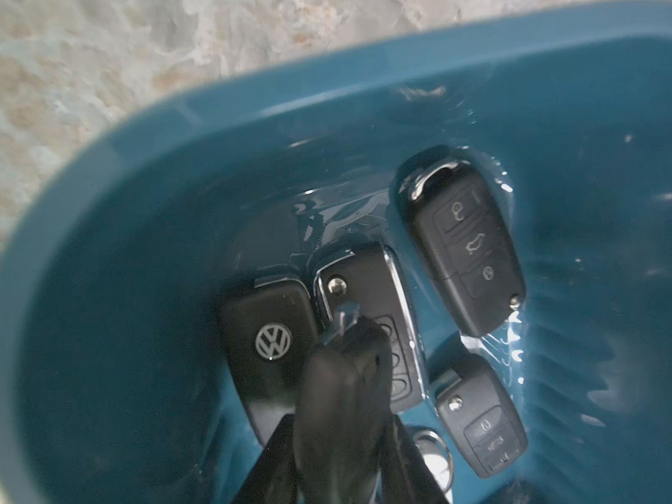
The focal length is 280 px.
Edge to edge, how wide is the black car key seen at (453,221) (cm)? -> 3.2 cm
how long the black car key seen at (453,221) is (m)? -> 0.067 m
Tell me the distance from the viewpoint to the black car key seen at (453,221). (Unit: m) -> 0.103 m
